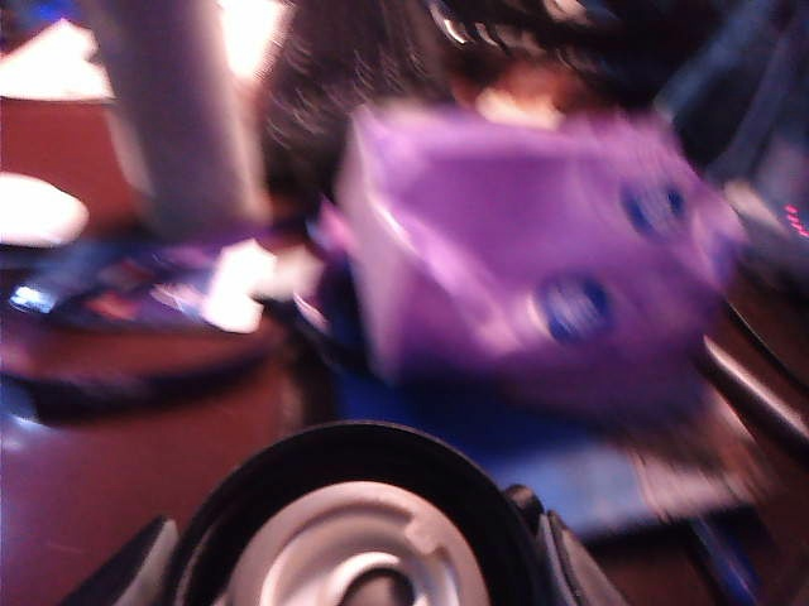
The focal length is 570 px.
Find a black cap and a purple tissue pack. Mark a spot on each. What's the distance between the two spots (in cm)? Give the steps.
Black cap: at (360, 452), depth ≈ 10.9 cm
Purple tissue pack: at (531, 265), depth ≈ 20.6 cm
Difference across the image ≈ 6.7 cm
Depth difference = 20.6 - 10.9 = 9.7 cm
Total distance = √(difference across the image² + depth difference²) = √(6.7² + 9.7²) = 11.8 cm
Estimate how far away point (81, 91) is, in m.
0.477
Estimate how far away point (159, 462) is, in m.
0.219
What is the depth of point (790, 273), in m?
0.299
